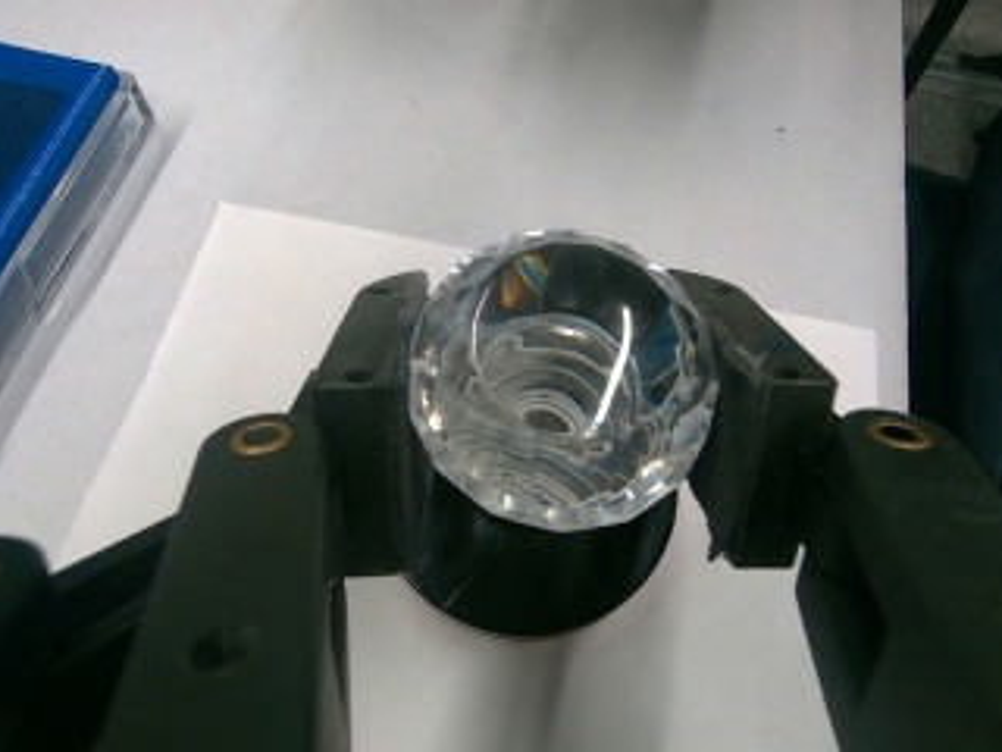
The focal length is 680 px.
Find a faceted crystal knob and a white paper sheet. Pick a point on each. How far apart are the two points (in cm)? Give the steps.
Faceted crystal knob: pixel (562, 383), depth ≈ 8.4 cm
White paper sheet: pixel (684, 678), depth ≈ 12.2 cm
Offset in the image plane ≈ 5.9 cm
Depth offset = 12.2 - 8.4 = 3.8 cm
Distance = sqrt(offset in the image plane^2 + depth offset^2) = sqrt(5.9^2 + 3.8^2) = 7.0 cm
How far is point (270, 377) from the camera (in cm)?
13.9
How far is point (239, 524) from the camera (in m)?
0.062
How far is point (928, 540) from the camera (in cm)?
6.0
